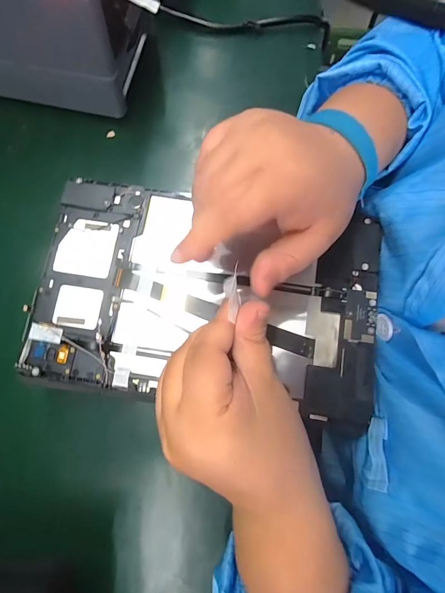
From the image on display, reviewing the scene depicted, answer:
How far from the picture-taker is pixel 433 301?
19.9 centimetres

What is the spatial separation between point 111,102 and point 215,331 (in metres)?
0.256

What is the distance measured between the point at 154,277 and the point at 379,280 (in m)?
0.160

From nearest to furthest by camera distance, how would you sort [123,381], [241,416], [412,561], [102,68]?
1. [241,416]
2. [412,561]
3. [123,381]
4. [102,68]

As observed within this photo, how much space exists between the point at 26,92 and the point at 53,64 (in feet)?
0.180

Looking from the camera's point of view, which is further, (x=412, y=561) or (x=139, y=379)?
(x=139, y=379)

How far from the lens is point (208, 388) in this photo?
0.159 metres

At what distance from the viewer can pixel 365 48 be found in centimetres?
25.7

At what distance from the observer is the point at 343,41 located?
40.34 inches

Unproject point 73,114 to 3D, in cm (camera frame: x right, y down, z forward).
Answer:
(-14.3, -17.4, 34.1)

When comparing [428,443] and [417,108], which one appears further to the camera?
[417,108]

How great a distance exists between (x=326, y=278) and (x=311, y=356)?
5.7 cm

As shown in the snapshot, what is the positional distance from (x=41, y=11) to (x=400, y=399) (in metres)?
0.348

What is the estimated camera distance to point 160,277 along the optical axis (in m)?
0.256

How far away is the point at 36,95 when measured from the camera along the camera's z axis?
330 mm

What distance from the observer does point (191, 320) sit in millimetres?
248

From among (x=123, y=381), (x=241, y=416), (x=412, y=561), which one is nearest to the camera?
(x=241, y=416)

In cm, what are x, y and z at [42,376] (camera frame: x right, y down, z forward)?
(-12.2, 5.4, 24.1)

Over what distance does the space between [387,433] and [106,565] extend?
219 mm

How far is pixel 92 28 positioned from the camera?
25.3cm

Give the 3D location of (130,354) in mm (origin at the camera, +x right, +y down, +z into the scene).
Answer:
(-62, 39, 243)

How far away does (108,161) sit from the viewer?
13.68 inches
